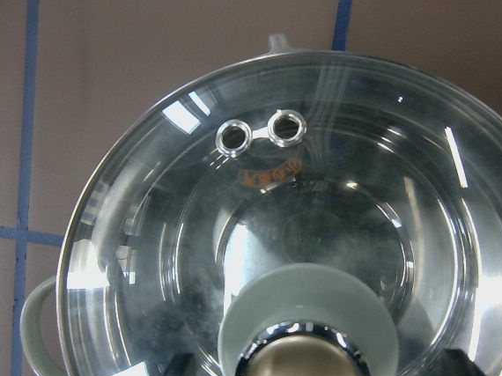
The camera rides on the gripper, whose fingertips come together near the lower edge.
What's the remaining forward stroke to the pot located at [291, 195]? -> ~4.3 in
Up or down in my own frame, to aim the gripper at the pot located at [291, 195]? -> up
